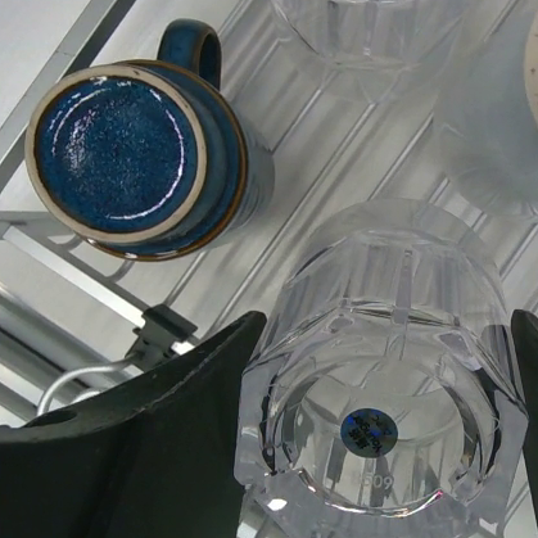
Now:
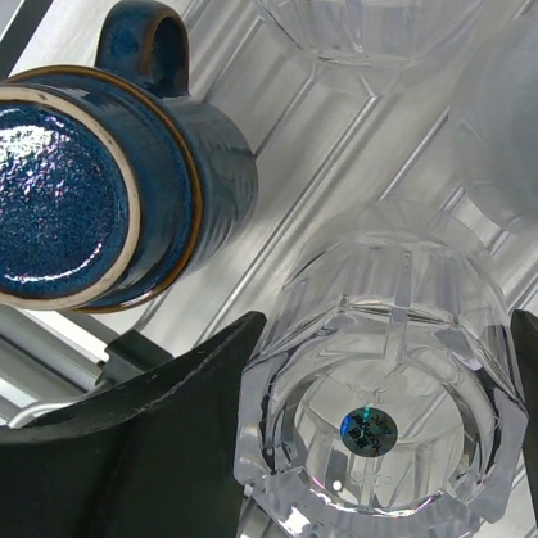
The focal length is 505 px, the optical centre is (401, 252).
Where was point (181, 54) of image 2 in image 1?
[215, 64]
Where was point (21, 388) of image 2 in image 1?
[38, 383]
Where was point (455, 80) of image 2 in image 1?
[435, 97]
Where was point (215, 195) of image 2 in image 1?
[252, 165]
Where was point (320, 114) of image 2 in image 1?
[321, 127]
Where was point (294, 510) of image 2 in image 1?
moved
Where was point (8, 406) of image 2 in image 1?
[24, 402]
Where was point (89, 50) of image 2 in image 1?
hidden
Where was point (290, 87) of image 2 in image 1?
[296, 105]
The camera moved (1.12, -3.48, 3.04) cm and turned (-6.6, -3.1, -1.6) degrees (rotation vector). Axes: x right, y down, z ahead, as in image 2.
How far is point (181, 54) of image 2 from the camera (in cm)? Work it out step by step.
Same point in image 1: (215, 64)
Lens distortion: small
Without the rotation = (215, 64) rotated by (6.6, 3.1, 1.6) degrees = (243, -6)
Disparity in x = 243 - 181 = 62 px
Pixels from centre = 243 - 401 = -158 px
Depth = (focal length * move right - pixels from centre * move ahead) / disparity = (505 * 1.12 - (-158) * 3.04) / 62 = (565.6 - (-480.32)) / 62 = 1045.92 / 62 = 16.9 cm
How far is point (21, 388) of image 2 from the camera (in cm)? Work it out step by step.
Same point in image 1: (38, 383)
Lens distortion: too large to triangulate
Depth by eye ≈ 24.8 cm
